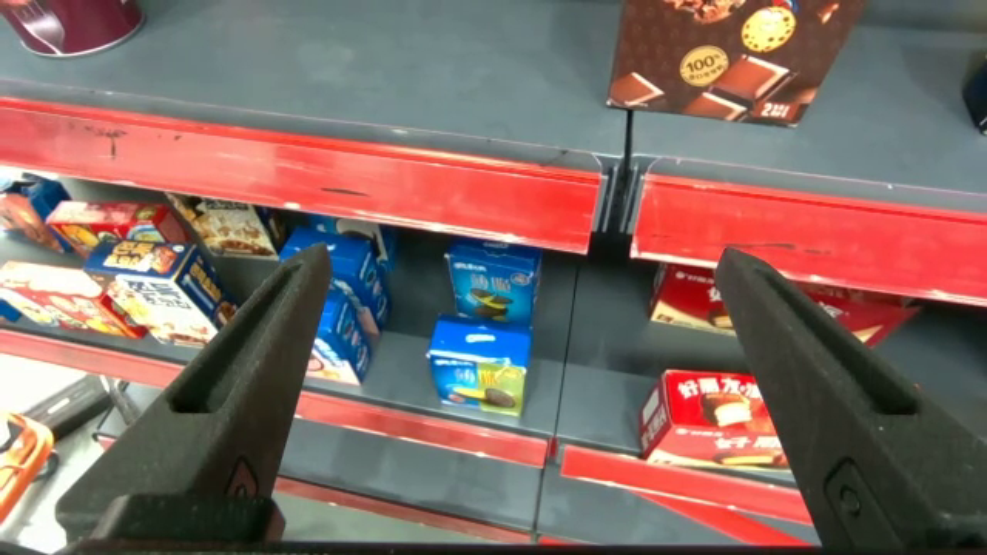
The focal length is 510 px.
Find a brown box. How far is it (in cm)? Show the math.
Position in the image: (725, 56)
Endpoints: (614, 63), (832, 63)
Size in pixels = 832 - 614 = 218 px
True size ~ 8.7 cm
Depth = focal length * true size / size in pixels = 510 * 8.7 / 218 = 20.4 cm
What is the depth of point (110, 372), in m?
0.687
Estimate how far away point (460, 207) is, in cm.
25.1
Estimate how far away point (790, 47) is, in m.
0.201
